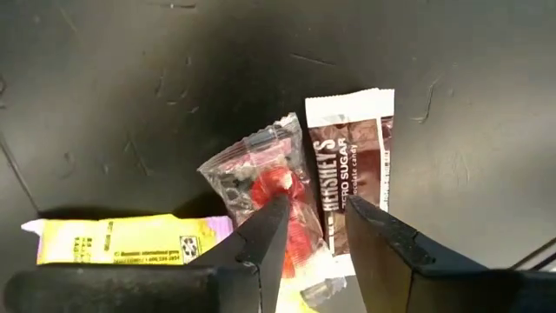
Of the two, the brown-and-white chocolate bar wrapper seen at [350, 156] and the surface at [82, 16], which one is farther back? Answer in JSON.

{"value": "brown-and-white chocolate bar wrapper seen at [350, 156]"}

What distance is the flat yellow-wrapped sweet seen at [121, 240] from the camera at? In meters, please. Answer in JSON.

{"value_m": 0.109}

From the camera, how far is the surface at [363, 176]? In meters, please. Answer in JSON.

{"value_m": 0.117}

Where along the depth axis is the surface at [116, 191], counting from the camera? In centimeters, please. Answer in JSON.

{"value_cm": 10.7}

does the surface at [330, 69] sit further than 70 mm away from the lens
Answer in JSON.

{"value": true}

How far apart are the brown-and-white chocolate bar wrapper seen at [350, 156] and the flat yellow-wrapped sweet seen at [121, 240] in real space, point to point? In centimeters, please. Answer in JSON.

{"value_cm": 9.6}

